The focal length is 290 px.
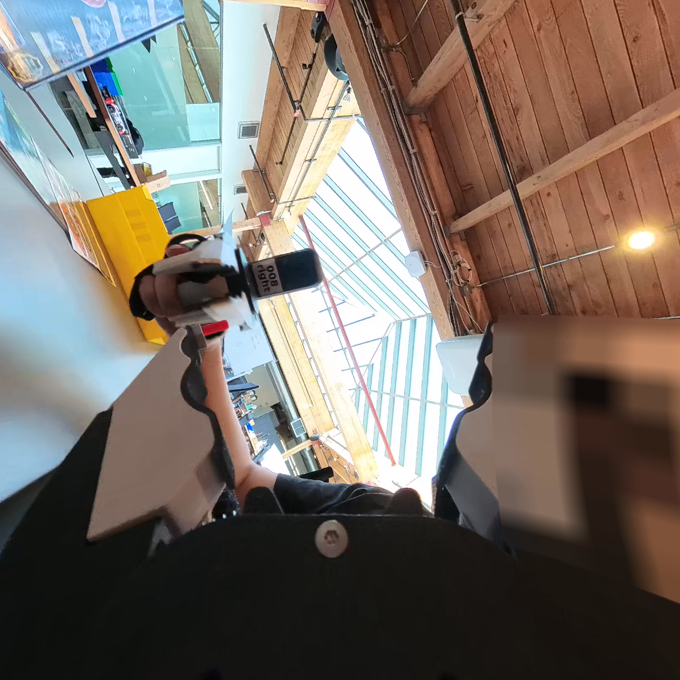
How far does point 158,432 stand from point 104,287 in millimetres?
452

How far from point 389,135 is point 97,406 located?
3282 millimetres

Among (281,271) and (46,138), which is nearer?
(281,271)

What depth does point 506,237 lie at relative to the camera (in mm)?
2640

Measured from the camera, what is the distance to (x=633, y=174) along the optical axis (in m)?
1.798

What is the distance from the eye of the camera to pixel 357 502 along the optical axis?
387mm

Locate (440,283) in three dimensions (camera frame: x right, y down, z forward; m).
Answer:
(1.001, -0.563, 2.843)

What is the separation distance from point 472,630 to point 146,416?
3.32 inches

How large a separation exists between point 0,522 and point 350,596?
6.33 inches

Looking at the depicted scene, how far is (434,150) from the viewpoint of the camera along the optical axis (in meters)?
2.920

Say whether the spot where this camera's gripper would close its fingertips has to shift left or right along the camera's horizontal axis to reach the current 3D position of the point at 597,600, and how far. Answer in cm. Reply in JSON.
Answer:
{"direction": "right", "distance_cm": 4.2}

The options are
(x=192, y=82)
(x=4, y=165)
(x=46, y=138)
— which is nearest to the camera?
(x=4, y=165)

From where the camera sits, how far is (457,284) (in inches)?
114.11

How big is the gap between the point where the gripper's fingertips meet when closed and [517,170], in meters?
2.981

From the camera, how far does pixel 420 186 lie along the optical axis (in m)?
2.765

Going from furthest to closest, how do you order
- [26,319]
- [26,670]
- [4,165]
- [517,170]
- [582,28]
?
[517,170]
[582,28]
[4,165]
[26,319]
[26,670]

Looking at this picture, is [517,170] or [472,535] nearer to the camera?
[472,535]

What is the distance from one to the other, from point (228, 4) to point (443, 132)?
10.721 ft

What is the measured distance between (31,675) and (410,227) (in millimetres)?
3149

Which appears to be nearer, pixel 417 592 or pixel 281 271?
pixel 417 592

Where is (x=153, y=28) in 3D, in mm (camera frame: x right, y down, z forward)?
(-234, -391, 358)

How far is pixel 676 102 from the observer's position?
1401 millimetres

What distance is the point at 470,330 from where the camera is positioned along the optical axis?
9.501 ft

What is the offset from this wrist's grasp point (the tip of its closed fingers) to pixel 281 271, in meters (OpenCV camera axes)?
(-0.067, -0.065, 0.180)

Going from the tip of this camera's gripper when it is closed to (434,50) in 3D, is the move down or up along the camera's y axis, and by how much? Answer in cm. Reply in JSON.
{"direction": "up", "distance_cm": 260.0}

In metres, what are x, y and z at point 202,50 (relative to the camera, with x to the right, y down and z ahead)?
(-1.941, -4.068, 4.014)

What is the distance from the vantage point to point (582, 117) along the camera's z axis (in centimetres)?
191.0
